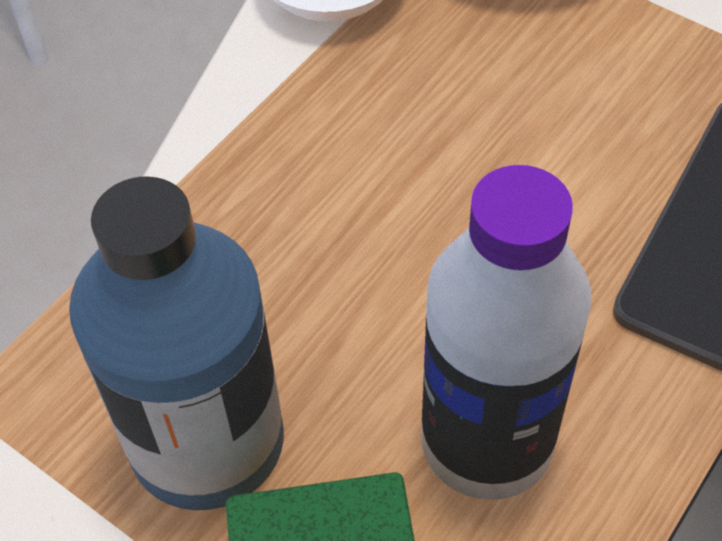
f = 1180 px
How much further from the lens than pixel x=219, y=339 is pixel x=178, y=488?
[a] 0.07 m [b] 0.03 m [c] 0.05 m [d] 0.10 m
a
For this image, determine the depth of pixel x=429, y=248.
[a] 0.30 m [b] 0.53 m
b
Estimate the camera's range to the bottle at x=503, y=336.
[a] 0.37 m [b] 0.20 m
a
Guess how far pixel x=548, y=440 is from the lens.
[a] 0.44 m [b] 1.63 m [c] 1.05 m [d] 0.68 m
a
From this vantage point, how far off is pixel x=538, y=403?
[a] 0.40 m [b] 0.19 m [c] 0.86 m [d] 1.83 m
a
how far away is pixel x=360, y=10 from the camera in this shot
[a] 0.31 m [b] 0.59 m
b
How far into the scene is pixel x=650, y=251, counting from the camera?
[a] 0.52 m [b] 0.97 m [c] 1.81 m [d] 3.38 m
a
